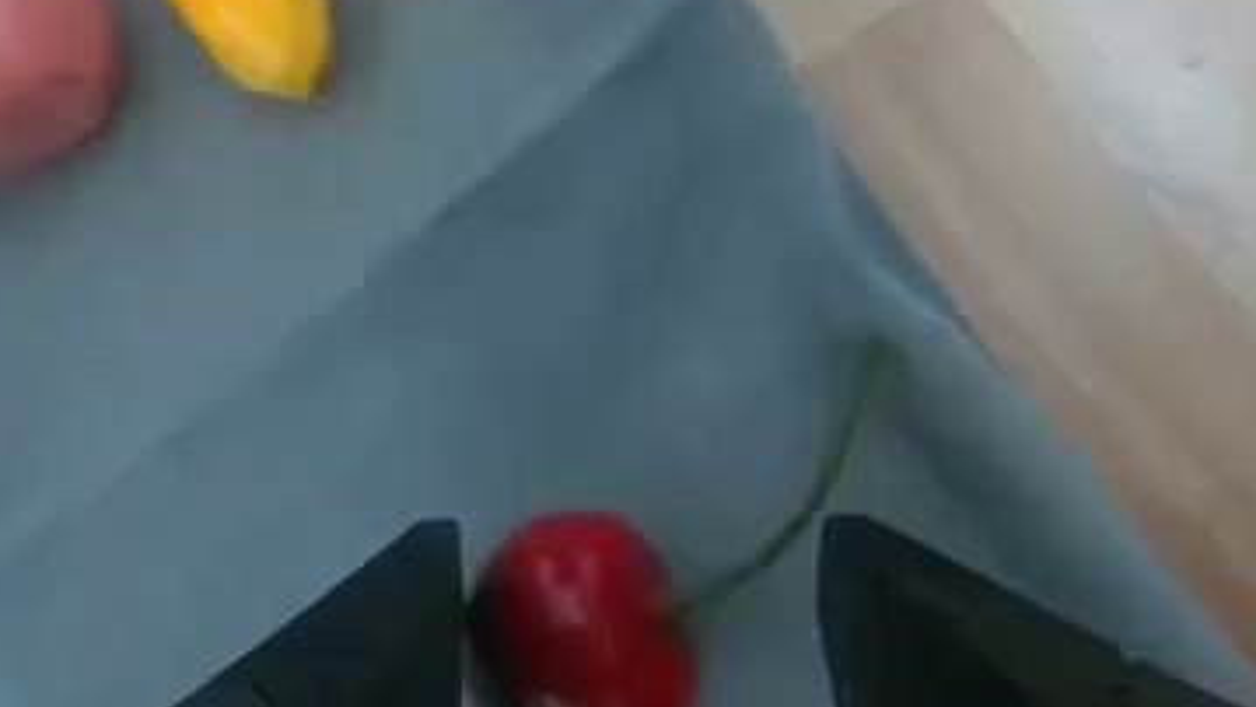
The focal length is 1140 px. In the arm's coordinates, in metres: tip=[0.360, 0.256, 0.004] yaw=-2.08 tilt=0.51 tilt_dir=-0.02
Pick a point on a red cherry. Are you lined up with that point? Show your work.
Red cherry: at (586, 635)
Going straight down, the gripper lands at: (645, 554)
Offset right in the picture ≈ -0.004 m
Offset up in the picture ≈ -0.007 m
Picture right, in the arm's axes = (cos(yaw), sin(yaw)) = (cos(-2.08), sin(-2.08)) = (-0.487, -0.873)
Picture up, in the arm's axes = (-sin(yaw), cos(yaw)) = (0.873, -0.487)
Move = offset right · picture right + offset up · picture up = -0.004 · (-0.487, -0.873) + (-0.007) · (0.873, -0.487) = (-0.004, 0.007) m
Target = tip + move = (0.360, 0.256) + (-0.004, 0.007) = (0.356, 0.263) m
Distance to move = √((-0.004)² + 0.007²) = 0.008 m
Lined up (within 0.02 m)? 0.008 < 0.02, so yes
